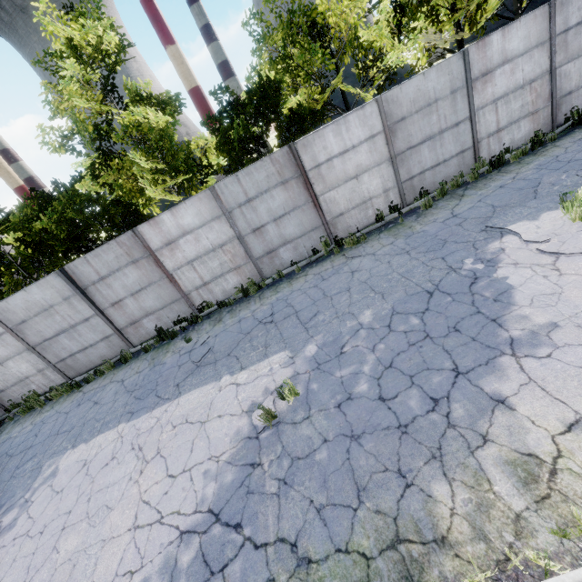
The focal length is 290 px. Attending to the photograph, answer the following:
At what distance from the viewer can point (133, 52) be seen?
6306cm

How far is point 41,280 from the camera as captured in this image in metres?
9.70

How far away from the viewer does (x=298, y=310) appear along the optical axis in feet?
27.1

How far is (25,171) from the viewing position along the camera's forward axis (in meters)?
77.0

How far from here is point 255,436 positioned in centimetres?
540

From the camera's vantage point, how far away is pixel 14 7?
172ft

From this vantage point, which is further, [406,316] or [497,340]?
[406,316]

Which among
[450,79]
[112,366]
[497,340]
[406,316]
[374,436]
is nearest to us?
[374,436]

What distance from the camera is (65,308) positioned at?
10.2 metres

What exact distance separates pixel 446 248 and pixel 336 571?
6930 millimetres

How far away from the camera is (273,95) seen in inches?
506

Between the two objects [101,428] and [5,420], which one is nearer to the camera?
[101,428]

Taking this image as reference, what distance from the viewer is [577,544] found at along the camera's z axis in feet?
9.03

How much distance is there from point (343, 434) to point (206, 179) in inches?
470

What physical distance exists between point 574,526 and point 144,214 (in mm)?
14707

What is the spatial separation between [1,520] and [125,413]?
3114 millimetres

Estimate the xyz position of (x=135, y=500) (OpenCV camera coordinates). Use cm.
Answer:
(-292, 392, 545)

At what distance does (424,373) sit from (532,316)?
2.03 meters

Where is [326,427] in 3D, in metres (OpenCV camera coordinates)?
(0.59, 2.31, 4.91)

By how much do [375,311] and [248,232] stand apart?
17.8ft

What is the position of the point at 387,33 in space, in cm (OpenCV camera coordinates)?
(416, -1107, 1250)

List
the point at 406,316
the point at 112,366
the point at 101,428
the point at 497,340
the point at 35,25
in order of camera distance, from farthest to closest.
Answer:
the point at 35,25
the point at 112,366
the point at 101,428
the point at 406,316
the point at 497,340

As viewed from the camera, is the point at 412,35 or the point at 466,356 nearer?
the point at 466,356
